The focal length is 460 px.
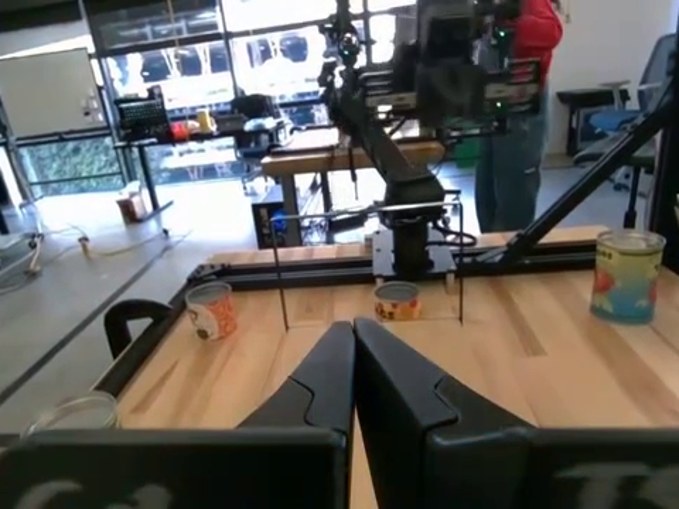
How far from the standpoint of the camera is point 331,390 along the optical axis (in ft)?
0.228

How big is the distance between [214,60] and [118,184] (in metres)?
1.673

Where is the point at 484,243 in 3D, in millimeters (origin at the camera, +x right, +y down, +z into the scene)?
(258, -19, 841)

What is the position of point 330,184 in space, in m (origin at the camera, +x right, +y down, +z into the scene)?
(-0.070, -0.483, 3.179)

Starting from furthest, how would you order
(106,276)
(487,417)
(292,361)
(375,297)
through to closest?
(106,276) > (375,297) > (292,361) > (487,417)

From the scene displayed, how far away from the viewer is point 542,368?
19.87 inches

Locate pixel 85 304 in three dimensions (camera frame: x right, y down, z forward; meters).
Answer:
(-1.610, 0.318, 2.779)

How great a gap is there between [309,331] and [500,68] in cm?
38.5

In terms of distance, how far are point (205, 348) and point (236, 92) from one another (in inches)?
166.60

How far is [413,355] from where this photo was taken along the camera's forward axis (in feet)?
0.282

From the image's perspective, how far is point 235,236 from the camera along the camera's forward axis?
3752mm

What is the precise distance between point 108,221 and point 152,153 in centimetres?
84.5

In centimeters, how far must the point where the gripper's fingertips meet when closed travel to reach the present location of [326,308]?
56.8

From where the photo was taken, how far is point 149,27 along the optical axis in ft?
14.291

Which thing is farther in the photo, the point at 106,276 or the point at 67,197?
the point at 67,197

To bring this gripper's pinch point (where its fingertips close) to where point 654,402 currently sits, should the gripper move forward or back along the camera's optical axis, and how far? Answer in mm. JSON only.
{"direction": "forward", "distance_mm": 336}

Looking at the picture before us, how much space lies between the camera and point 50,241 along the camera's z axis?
4156 mm

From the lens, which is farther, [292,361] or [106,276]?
[106,276]

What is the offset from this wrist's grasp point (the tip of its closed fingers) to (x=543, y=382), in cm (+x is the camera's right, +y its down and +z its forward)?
(20.8, 11.2, 37.5)

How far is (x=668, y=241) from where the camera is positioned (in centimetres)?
69.7

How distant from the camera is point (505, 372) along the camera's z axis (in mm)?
504

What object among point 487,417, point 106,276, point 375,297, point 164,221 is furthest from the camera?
point 164,221

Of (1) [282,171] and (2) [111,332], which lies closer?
(2) [111,332]

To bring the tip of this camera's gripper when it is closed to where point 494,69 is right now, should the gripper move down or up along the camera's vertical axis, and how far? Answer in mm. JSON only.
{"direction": "up", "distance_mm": 211}

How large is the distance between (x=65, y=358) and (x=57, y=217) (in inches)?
116.66

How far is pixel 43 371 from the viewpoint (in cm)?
212.2

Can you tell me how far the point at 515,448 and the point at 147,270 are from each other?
347.8cm
